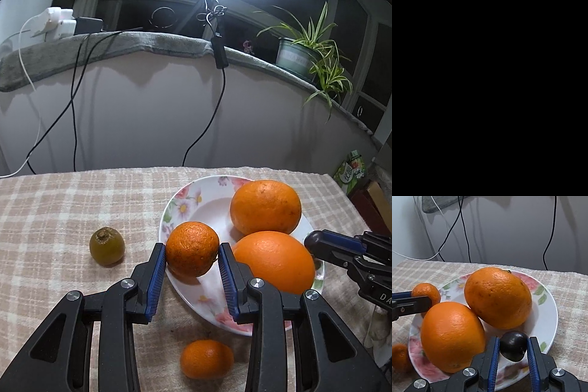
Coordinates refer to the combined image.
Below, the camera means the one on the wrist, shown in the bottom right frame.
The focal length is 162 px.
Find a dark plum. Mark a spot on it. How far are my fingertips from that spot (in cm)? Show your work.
Where the fingertips would meet: at (512, 344), depth ≈ 12.9 cm
Dark plum: at (513, 346), depth ≈ 11.6 cm
Forward = object depth - fingertip depth = 11.6 - 12.9 = -1.3 cm
Right of the fingertips ≈ 0.1 cm
Down from the fingertips ≈ -0.3 cm
Straight-line distance = √(forward² + right² + down²) = √((-1.3)² + 0.1² + (-0.3)²) = 1.3 cm
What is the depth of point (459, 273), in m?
0.316
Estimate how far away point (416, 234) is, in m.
0.501
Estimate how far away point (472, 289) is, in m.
0.149
